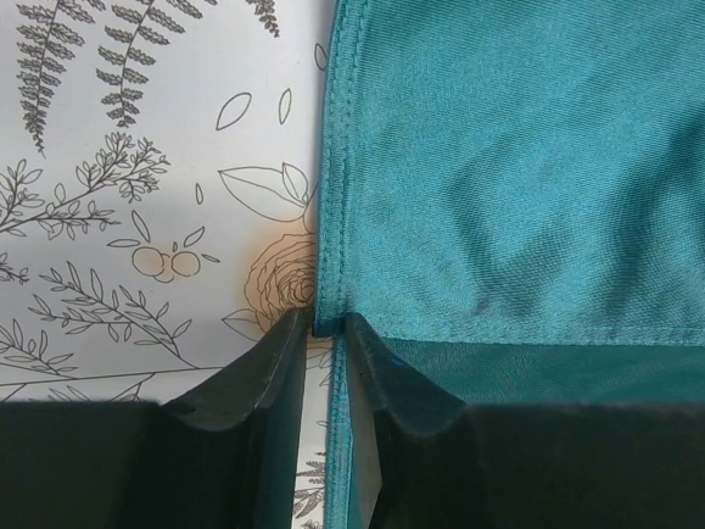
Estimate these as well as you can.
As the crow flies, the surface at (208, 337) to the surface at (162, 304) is 0.7 in.
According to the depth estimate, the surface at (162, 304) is 5.6 in from the camera.
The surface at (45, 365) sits 5.6 in from the camera.
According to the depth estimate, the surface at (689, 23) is 5.1 in from the camera.
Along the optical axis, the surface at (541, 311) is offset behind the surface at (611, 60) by 1.2 in.
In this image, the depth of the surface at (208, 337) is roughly 5.8 in.
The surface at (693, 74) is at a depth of 5.4 in.
